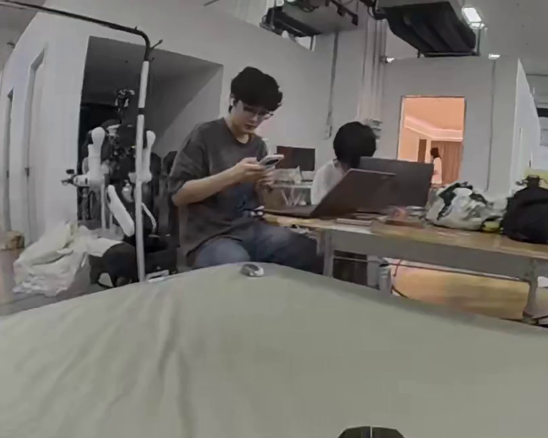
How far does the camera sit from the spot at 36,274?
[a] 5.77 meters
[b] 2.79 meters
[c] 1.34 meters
[b] 2.79 meters
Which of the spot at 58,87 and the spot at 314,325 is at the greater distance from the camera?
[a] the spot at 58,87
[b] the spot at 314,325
[a] the spot at 58,87
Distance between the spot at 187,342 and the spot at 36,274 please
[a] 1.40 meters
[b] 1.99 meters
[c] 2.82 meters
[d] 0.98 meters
[c] 2.82 meters
